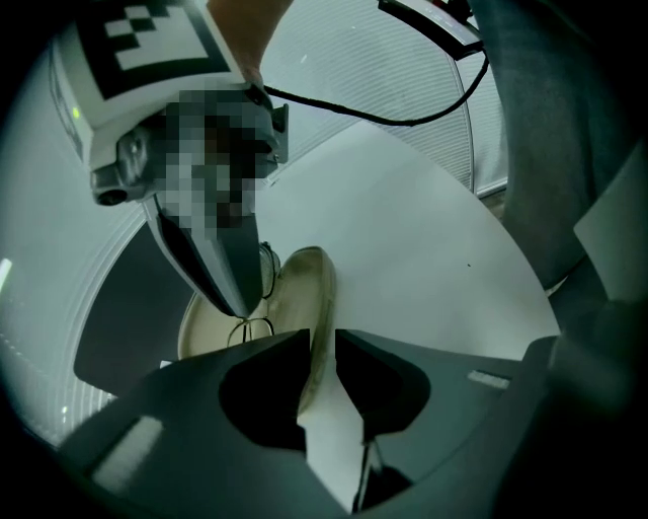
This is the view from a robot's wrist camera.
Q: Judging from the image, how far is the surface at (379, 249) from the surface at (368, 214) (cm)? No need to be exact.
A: around 7 cm
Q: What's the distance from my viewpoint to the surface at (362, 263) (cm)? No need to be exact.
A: around 17 cm
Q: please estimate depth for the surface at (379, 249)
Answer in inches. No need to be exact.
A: around 7 in
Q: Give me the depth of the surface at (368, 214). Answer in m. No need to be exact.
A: around 0.21 m
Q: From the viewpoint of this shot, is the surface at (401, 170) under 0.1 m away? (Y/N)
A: N
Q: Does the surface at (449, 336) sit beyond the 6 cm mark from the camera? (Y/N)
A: Y
